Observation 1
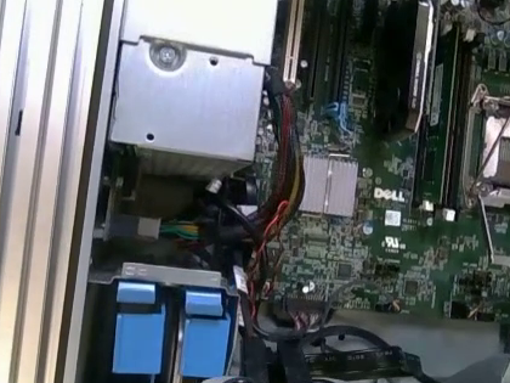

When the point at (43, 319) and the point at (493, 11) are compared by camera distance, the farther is the point at (493, 11).
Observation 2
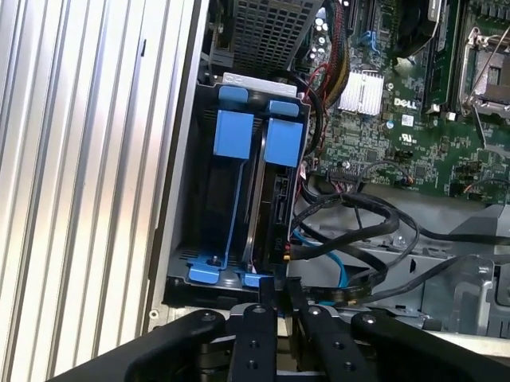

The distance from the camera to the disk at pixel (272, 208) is 19 cm.
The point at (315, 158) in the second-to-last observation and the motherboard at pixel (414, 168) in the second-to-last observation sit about 9 cm from each other.
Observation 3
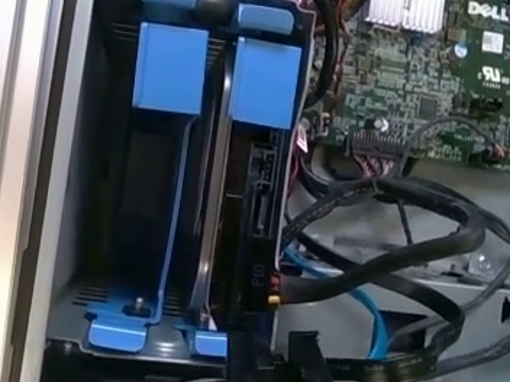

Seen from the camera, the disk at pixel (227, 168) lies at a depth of 18 cm.
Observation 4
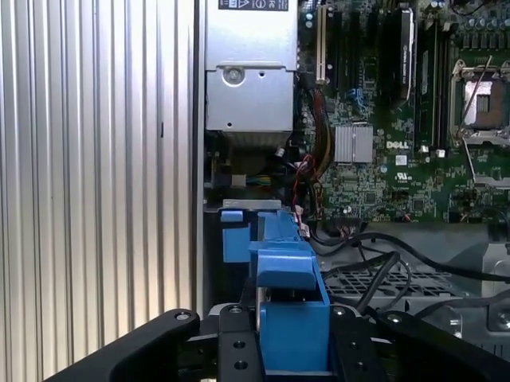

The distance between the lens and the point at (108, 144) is 39 cm.
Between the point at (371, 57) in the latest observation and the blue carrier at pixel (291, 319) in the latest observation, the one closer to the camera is the blue carrier at pixel (291, 319) in the latest observation.
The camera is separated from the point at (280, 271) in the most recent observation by 11 cm.
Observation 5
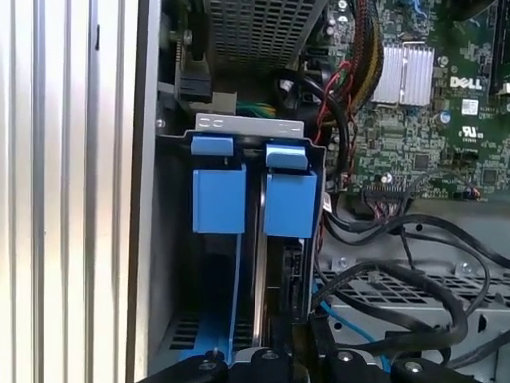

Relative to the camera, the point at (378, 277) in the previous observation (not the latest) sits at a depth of 20 cm.
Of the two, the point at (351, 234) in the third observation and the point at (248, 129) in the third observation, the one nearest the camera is the point at (248, 129) in the third observation.
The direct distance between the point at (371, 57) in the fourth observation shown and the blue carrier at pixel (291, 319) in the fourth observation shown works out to 35 cm.
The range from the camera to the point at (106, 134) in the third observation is 30 cm.
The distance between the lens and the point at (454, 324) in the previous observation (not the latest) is 24 cm.
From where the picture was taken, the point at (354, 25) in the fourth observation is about 36 cm away.
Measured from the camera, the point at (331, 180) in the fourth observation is 37 cm away.
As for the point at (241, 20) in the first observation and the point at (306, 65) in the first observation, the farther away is the point at (306, 65) in the first observation.
